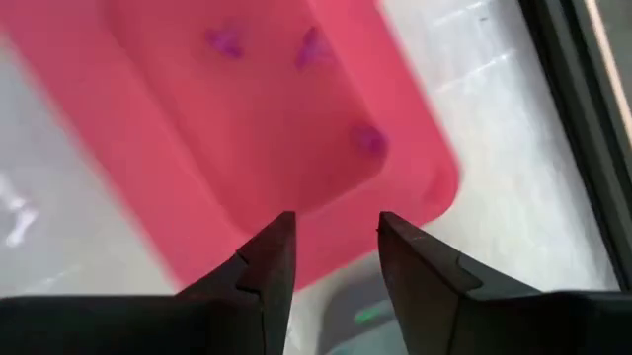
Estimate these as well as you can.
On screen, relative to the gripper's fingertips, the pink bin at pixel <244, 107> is higher.
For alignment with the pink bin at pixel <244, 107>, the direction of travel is left.
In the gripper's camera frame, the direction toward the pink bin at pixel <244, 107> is up.
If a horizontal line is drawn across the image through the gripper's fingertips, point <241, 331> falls below it.
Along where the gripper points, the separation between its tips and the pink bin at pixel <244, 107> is 3.6 inches.
